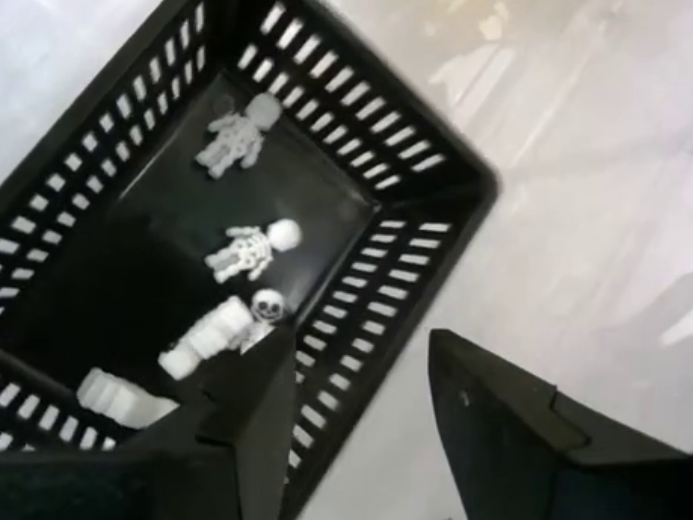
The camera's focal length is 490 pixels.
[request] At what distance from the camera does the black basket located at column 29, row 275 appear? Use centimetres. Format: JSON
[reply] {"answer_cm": 14.6}
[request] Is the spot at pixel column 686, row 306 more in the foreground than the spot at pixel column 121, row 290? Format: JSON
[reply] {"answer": false}
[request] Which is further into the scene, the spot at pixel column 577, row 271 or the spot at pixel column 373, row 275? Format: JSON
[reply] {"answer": "spot at pixel column 577, row 271"}
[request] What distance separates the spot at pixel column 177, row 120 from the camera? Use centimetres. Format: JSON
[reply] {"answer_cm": 17.0}
